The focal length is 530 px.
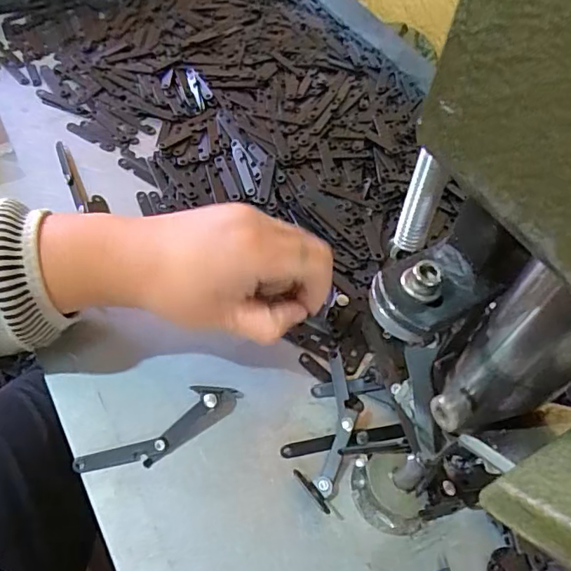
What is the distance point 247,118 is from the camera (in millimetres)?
464

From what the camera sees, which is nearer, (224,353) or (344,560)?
(344,560)

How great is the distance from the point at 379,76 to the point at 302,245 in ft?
0.983

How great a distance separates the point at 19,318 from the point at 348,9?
1.517 feet

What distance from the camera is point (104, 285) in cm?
28.7

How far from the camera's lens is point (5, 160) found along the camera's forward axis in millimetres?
434

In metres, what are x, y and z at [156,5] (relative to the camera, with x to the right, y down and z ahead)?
(-0.136, -0.295, 0.557)

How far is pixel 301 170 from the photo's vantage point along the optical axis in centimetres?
42.9

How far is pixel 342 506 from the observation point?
0.969 feet

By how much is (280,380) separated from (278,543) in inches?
3.70

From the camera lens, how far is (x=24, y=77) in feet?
1.606

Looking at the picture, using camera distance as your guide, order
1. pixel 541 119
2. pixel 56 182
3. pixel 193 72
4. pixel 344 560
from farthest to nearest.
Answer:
pixel 193 72
pixel 56 182
pixel 344 560
pixel 541 119

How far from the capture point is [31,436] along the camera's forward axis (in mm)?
511

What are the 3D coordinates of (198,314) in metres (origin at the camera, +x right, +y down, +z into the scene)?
(-0.048, 0.016, 0.288)

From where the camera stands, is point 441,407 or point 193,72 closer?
point 441,407

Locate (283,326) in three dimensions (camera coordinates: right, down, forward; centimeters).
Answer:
(-0.1, 2.3, 29.9)

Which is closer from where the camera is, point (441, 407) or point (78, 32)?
point (441, 407)

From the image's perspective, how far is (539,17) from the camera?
8.1cm

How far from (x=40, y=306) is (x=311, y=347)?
165 millimetres

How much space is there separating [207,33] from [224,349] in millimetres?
355

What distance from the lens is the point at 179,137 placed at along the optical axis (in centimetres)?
45.1

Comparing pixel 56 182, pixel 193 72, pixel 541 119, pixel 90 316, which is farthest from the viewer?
pixel 193 72

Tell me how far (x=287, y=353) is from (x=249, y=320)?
6.6cm
